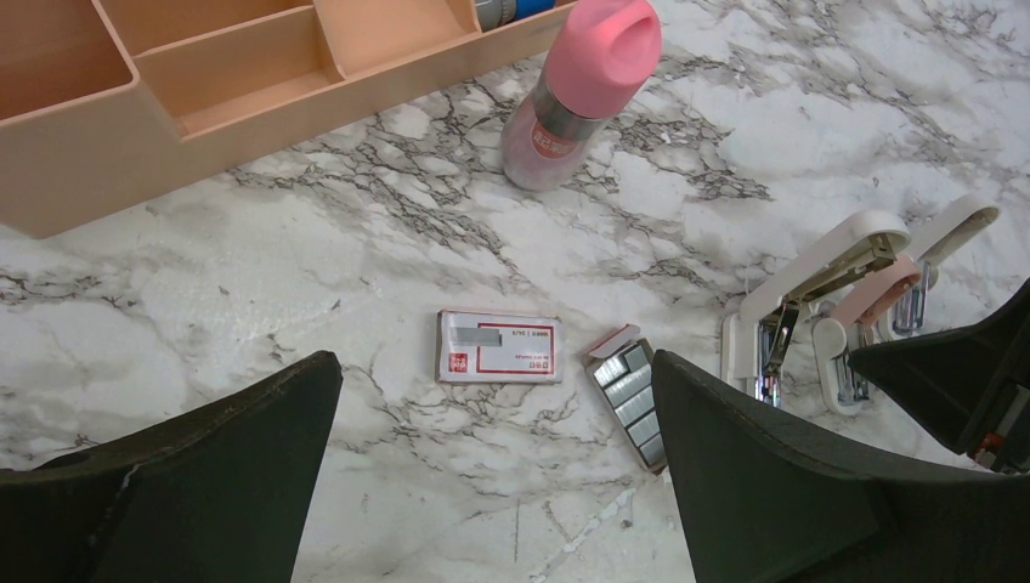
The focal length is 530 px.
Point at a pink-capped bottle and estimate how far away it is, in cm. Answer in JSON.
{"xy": [606, 51], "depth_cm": 20.1}
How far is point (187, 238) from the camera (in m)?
0.268
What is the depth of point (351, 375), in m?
0.278
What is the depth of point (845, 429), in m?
0.359
